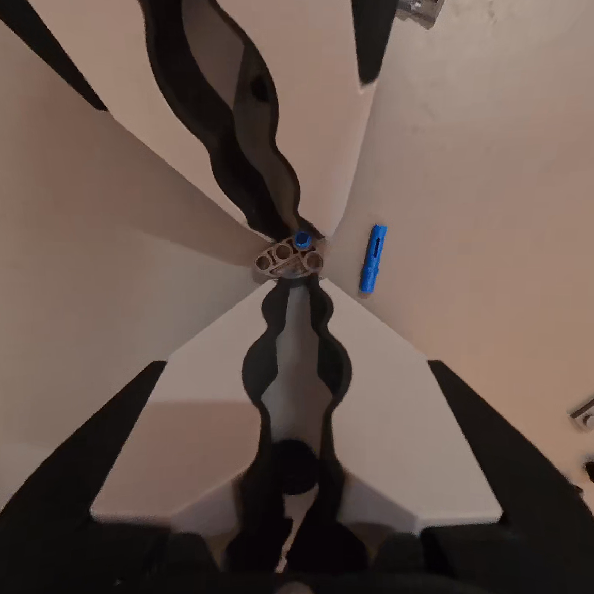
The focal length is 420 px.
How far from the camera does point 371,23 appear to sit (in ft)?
0.25

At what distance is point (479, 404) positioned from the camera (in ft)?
0.27

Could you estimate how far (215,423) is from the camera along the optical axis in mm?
77

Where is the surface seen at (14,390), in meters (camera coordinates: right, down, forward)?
(-0.118, 0.039, 0.172)

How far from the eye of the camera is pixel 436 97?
5.72 inches

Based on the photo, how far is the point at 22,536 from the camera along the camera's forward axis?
5.8 cm

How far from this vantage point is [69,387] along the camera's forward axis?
170 millimetres

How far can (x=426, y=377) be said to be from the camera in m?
0.09

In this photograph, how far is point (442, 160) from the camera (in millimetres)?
148

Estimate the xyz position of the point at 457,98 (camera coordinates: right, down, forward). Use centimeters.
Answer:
(5.5, -6.7, 14.5)

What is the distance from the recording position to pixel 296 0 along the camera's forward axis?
0.08 metres

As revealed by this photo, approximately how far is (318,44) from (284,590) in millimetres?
90

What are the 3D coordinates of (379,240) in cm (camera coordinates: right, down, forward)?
(2.9, -2.0, 14.9)
